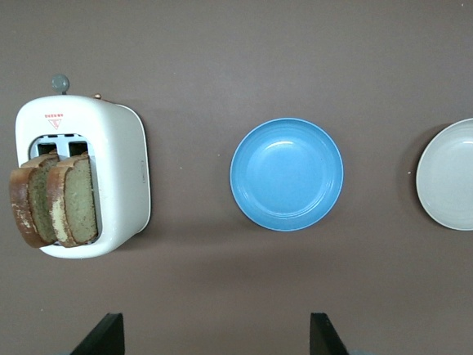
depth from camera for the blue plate 22.5 in
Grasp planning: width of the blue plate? 7.9 in
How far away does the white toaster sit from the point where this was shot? 17.0 in
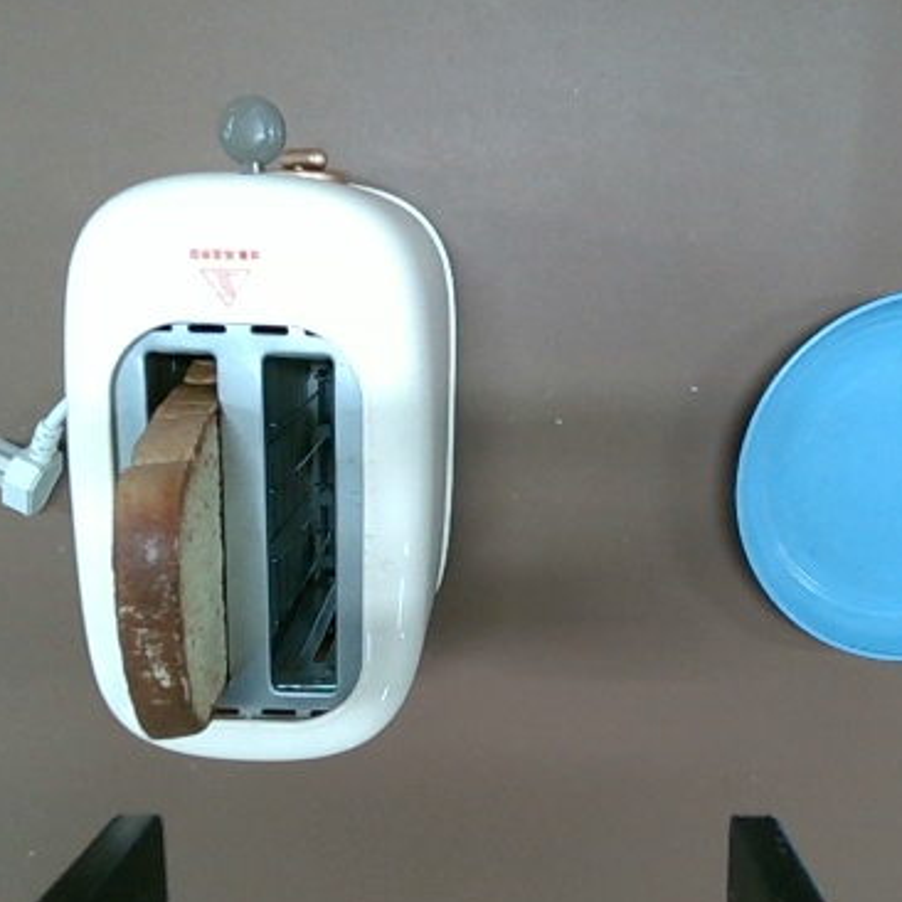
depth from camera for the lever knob 13.2 in
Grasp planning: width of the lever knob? 1.0 in
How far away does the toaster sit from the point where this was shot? 13.6 in
